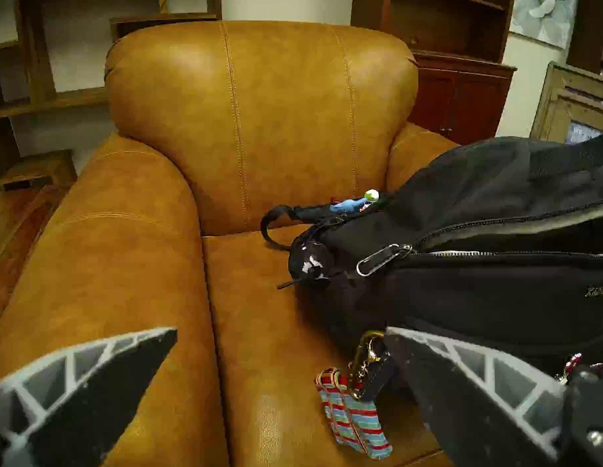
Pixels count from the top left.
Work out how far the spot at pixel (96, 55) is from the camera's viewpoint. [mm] approx. 1336 millimeters
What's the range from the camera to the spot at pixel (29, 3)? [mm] approx. 1002 millimeters
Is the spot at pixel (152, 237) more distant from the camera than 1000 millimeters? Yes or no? no
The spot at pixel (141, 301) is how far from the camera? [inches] approx. 12.9 inches
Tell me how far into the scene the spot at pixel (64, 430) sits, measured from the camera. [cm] approx. 5.6 centimeters
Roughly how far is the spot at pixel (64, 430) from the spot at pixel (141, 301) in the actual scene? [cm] approx. 29.8 centimeters
